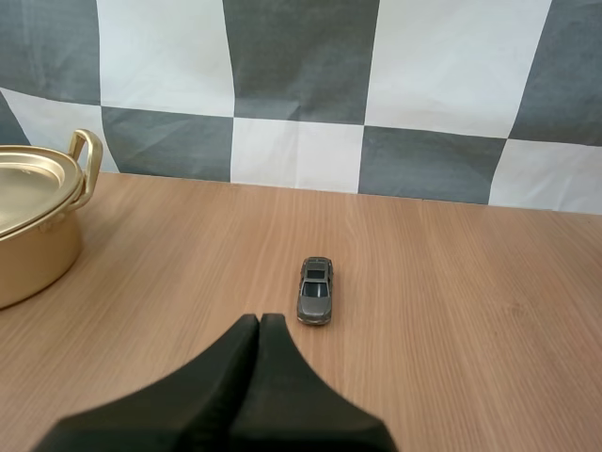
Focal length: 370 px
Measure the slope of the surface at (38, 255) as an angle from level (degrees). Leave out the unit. 78
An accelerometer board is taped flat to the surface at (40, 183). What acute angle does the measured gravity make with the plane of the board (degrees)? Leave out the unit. 85
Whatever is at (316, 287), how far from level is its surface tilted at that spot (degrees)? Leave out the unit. 19
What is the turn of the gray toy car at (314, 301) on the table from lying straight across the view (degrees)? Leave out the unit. 85
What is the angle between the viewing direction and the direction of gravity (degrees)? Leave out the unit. 55
